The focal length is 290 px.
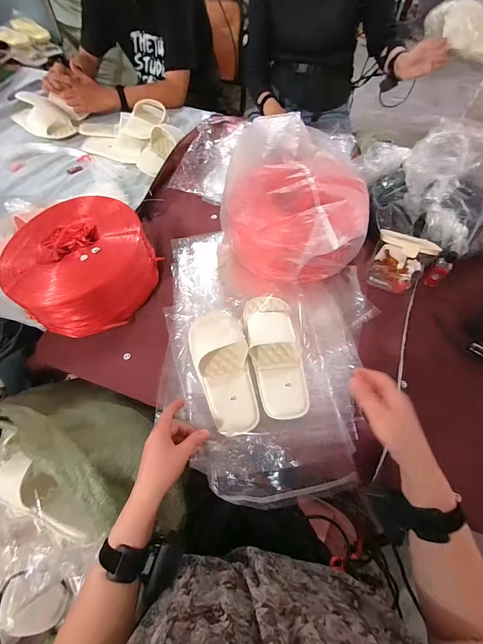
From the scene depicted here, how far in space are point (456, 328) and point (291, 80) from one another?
3.393ft

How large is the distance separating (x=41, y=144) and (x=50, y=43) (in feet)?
4.872

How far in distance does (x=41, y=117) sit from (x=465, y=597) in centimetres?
150.8

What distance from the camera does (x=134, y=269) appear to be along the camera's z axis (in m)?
0.568

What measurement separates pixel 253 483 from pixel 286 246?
0.402 m

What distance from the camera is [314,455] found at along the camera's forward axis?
44.9 cm

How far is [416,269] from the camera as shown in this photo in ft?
2.002

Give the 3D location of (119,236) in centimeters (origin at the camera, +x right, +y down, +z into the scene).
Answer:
(-23.7, -16.4, 55.9)

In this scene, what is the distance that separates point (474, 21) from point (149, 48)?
1125mm

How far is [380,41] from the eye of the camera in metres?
1.041

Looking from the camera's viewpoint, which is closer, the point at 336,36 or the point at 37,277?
the point at 37,277

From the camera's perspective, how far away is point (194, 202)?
2.636 ft

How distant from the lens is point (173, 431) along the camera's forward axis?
44.6 cm

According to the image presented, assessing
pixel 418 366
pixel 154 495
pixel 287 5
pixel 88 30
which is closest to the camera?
pixel 154 495

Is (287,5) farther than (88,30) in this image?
No

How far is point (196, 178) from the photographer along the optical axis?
832mm

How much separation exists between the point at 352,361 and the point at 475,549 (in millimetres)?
290

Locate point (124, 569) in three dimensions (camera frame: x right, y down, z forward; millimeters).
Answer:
(-140, 297, 329)

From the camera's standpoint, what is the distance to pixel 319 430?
18.70 inches

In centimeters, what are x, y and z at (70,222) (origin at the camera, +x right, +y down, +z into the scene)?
(-33.9, -19.6, 56.8)

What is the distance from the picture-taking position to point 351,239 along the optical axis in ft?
1.738

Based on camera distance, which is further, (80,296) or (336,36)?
(336,36)

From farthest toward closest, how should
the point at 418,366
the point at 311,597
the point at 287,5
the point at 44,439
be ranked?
1. the point at 287,5
2. the point at 418,366
3. the point at 44,439
4. the point at 311,597
